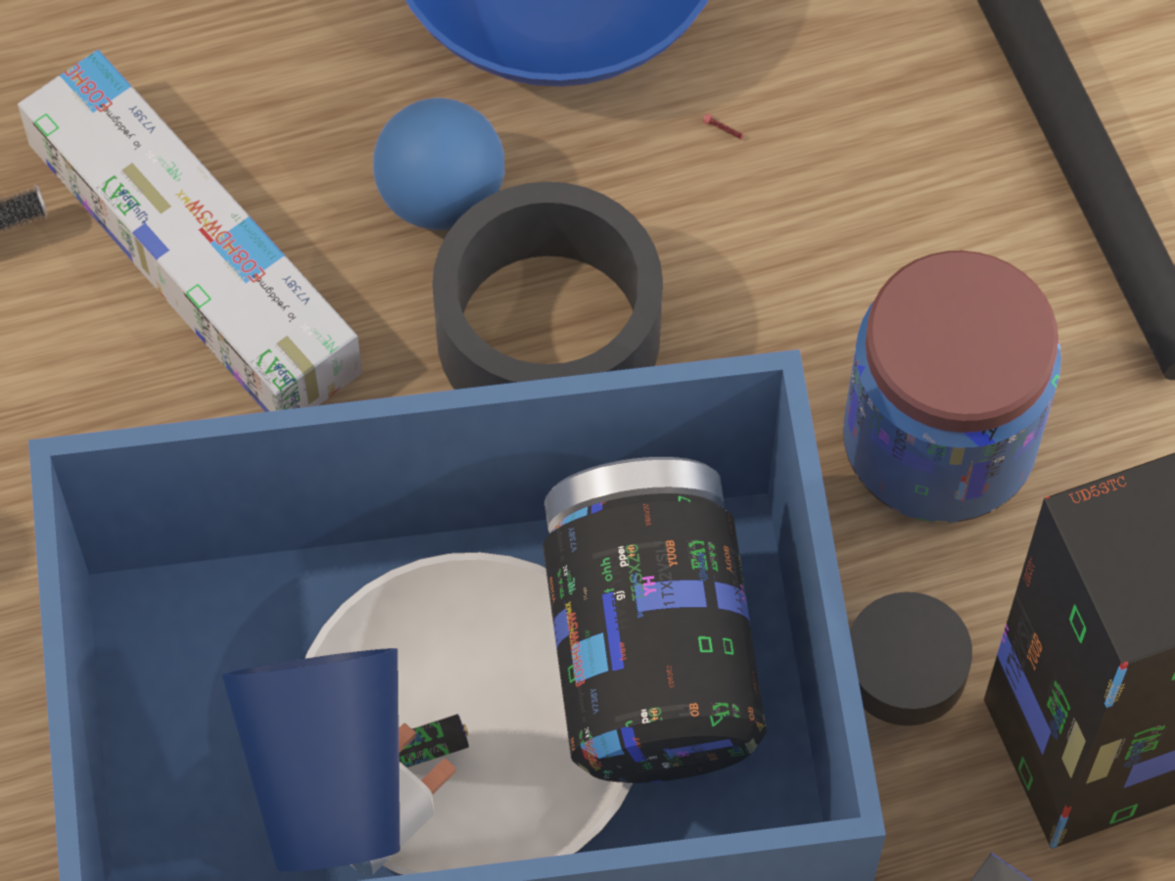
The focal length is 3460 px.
**Question:** Please tell me the depth of the jar at (951, 386) as seen from the camera.
**Answer:** 4.5 feet.

**Question:** Need depth of the cup at (323, 755) from the camera.
**Answer:** 4.2 feet.

**Question:** Guess how far the bolt at (722, 126) is from the lens.
**Answer:** 5.0 feet.

**Question:** At what distance from the camera does the cap at (910, 658) appear?
**Answer:** 4.6 feet.

**Question:** Distance between the jar at (951, 386) and the bolt at (722, 126) please
**Answer:** 0.7 feet.

**Question:** For this image, determine the depth of pixel (207, 289).
**Answer:** 4.8 feet.

**Question:** What depth would a depth sensor at the camera report for pixel (430, 847)?
**Answer:** 4.5 feet.

**Question:** How much distance lies between pixel (430, 847) and the cup at (323, 755), point to point?
**Answer:** 0.4 feet.

